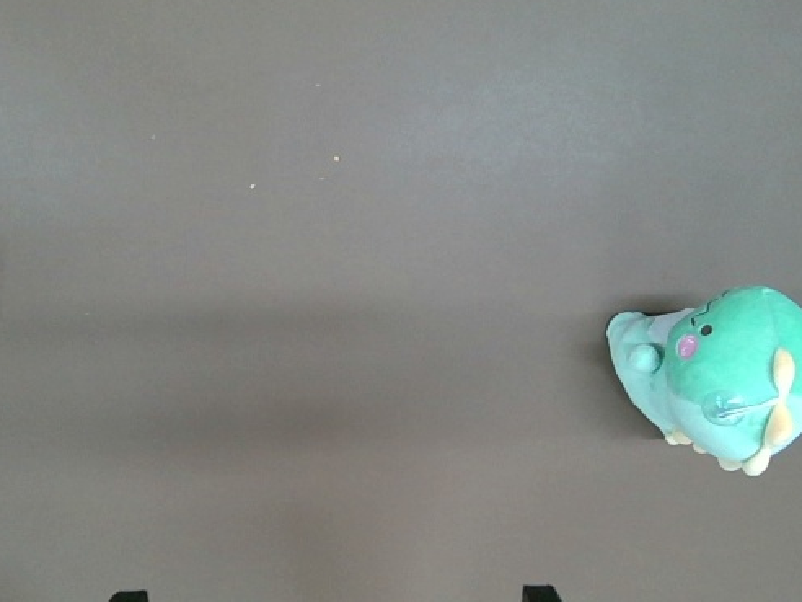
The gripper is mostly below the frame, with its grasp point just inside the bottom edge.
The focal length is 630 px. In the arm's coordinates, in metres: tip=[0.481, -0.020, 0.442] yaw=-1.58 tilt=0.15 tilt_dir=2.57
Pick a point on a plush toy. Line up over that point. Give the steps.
Plush toy: pixel (727, 374)
Where the gripper would land: (399, 320)
Gap right in the picture ≈ 0.227 m
Gap up in the picture ≈ -0.010 m
Picture right, in the arm's axes = (cos(yaw), sin(yaw)) = (cos(-1.58), sin(-1.58)) = (-0.009, -1.000)
Picture up, in the arm's axes = (-sin(yaw), cos(yaw)) = (1.000, -0.009)
Move = gap right × picture right + gap up × picture up = 0.227 × (-0.009, -1.000) + (-0.010) × (1.000, -0.009) = (-0.012, -0.227) m
New position = tip + move = (0.481, -0.020) + (-0.012, -0.227) = (0.469, -0.247) m
Length of the move = √((-0.012)² + (-0.227)²) = 0.227 m
Lined up before moving (within 0.02 m)? 0.227 ≥ 0.02, so no
